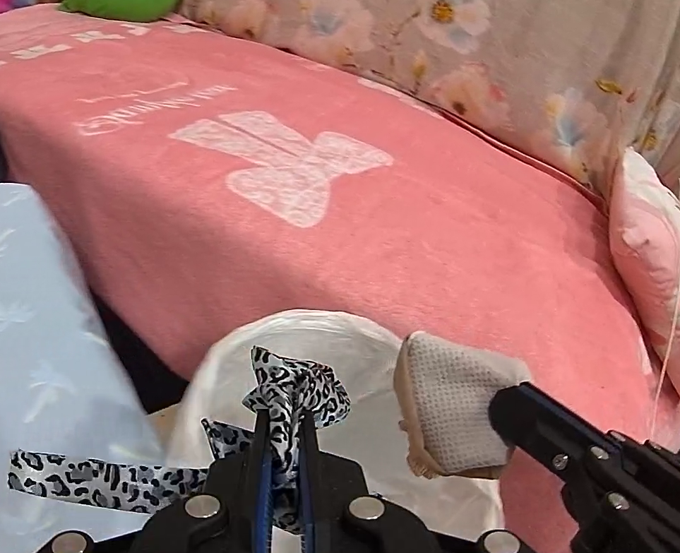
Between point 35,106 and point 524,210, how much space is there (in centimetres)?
73.3

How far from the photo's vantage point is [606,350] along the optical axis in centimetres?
45.2

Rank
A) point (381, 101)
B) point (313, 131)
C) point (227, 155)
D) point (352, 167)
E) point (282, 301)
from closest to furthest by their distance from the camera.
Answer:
point (282, 301) → point (227, 155) → point (352, 167) → point (313, 131) → point (381, 101)

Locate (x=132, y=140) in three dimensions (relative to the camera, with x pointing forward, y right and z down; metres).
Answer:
(0.430, -0.227, -0.157)

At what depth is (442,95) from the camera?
89.0cm

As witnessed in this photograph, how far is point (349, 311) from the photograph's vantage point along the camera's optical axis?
0.38 m

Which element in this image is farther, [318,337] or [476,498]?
[318,337]

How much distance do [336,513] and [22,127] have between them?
63.7 cm

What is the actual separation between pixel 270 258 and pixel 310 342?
83 mm

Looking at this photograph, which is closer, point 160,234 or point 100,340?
point 100,340

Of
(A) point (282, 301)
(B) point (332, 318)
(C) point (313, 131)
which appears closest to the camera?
(B) point (332, 318)

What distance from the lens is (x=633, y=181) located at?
62.7 cm

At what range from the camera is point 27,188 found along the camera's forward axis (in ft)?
1.27

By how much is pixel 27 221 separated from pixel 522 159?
88.7 cm

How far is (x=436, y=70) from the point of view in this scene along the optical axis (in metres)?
0.86

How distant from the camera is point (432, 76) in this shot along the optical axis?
2.858ft

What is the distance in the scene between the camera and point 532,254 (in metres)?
0.54

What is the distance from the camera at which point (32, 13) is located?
72.0 cm

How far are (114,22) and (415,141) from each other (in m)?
0.77

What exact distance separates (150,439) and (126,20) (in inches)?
43.17

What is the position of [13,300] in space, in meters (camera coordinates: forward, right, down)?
(0.280, -0.264, 0.015)

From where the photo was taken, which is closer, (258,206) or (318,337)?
(318,337)

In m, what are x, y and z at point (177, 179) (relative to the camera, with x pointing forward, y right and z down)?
(0.407, -0.160, -0.100)
